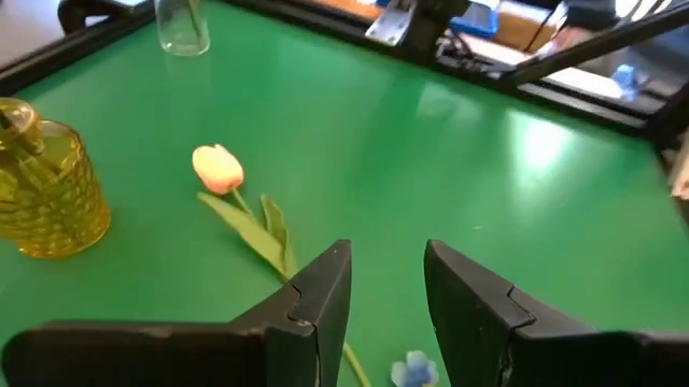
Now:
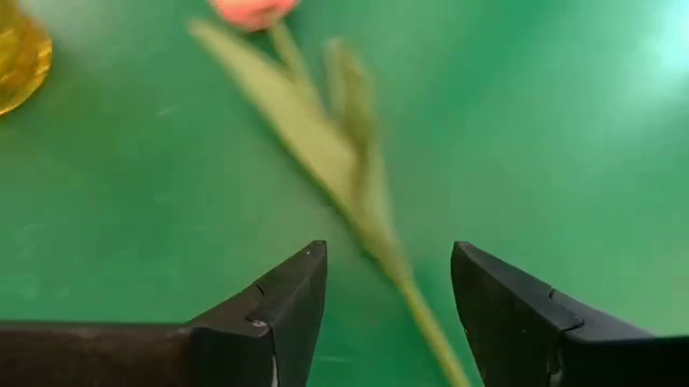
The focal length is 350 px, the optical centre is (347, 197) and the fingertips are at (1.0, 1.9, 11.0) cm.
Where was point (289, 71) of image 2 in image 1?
[244, 210]
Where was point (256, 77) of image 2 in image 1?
[228, 217]
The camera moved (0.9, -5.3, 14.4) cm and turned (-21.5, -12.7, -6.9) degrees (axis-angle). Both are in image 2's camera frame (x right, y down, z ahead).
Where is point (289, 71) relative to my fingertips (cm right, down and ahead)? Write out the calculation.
Match in image 1: (244, 210)
Lens distortion: small
Corrected for the turn = (244, 210) rotated by (21.5, 12.7, 6.9) degrees = (329, 68)
Disparity in x = 329 - 289 = 40 px
Pixels from centre = 329 - 347 = -18 px
Depth = (focal length * move right - pixels from centre * move ahead) / disparity = (350 * 0.9 - (-18) * 14.4) / 40 = (315 - (-259.2)) / 40 = 574.2 / 40 = 14.4 cm
Right of the camera = (x - centre x) * depth / focal length = (289 - 347) * 14.4 / 350 = -2.4 cm
Down from the camera = (y - centre y) * depth / focal length = (71 - 197) * 14.4 / 350 = -5.2 cm
Offset = (right, down, depth) - fingertips = (-2.4, -5.2, 14.4) - (1.0, 1.9, 11.0) = (-3.4, -7.1, 3.4) cm
Between the fingers? no
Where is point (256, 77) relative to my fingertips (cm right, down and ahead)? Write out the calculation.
Match in image 1: (228, 217)
Lens distortion: small
Corrected for the turn = (228, 217) rotated by (21.5, 12.7, 6.9) degrees = (313, 74)
Disparity in x = 313 - 256 = 57 px
Pixels from centre = 313 - 347 = -34 px
Depth = (focal length * move right - pixels from centre * move ahead) / disparity = (350 * 0.9 - (-34) * 14.4) / 57 = (315 - (-489.6)) / 57 = 804.6 / 57 = 14.1 cm
Right of the camera = (x - centre x) * depth / focal length = (256 - 347) * 14.1 / 350 = -3.7 cm
Down from the camera = (y - centre y) * depth / focal length = (77 - 197) * 14.1 / 350 = -4.8 cm
Offset = (right, down, depth) - fingertips = (-3.7, -4.8, 14.1) - (1.0, 1.9, 11.0) = (-4.7, -6.7, 3.1) cm
Between the fingers? no
